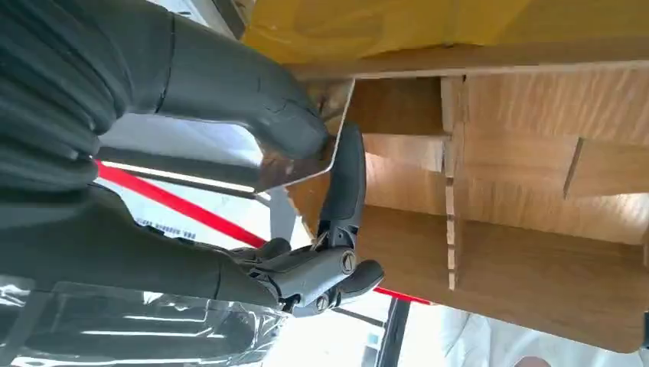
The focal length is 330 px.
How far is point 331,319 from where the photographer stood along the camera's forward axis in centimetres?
367.5

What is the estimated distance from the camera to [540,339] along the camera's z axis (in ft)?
2.409

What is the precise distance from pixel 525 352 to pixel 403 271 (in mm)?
704

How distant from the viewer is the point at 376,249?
0.261m

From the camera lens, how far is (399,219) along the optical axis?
26.7 centimetres

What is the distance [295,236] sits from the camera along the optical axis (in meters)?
1.302

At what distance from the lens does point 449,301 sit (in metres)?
0.222

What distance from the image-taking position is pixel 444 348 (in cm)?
81.9

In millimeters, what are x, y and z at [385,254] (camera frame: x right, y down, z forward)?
(47, 53, 256)

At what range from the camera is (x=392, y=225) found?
26.7 centimetres

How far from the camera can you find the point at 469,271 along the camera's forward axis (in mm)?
226

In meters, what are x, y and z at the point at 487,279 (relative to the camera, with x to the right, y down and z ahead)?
(0.108, 0.062, 0.219)

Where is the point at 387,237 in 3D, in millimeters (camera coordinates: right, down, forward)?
(50, 41, 263)
